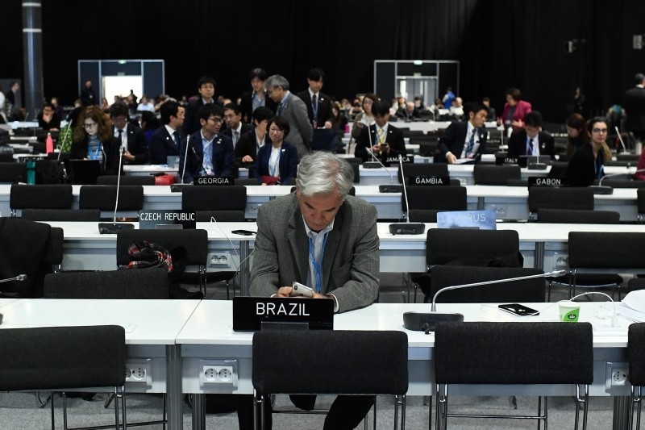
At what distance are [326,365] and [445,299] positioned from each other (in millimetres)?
1138

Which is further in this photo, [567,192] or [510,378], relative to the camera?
[567,192]

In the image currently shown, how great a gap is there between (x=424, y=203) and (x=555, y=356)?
11.1ft

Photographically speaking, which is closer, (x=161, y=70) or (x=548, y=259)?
(x=548, y=259)

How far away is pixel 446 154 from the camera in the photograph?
9.13m

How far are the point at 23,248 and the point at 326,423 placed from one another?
209cm

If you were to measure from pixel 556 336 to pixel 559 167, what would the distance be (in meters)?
5.32

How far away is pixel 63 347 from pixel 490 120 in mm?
17090

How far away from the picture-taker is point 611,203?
6441 mm

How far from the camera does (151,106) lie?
19.3 metres

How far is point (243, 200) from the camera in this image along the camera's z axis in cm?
606

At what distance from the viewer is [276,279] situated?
324cm

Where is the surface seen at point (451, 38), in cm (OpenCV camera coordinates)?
(338, -461, 2389)

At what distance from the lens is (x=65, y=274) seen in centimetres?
350

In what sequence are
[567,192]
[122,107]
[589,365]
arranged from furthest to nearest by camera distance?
[122,107]
[567,192]
[589,365]

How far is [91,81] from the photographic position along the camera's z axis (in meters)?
23.4

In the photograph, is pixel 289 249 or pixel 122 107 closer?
pixel 289 249

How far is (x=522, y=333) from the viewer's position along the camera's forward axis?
9.00 ft

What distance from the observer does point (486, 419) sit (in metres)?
3.95

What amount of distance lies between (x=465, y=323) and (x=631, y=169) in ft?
20.8

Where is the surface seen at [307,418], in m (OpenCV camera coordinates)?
(-0.06, 0.87, 3.90)

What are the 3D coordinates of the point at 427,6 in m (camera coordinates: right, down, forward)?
(2.72, -5.38, 23.66)

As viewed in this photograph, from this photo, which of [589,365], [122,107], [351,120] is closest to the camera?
[589,365]
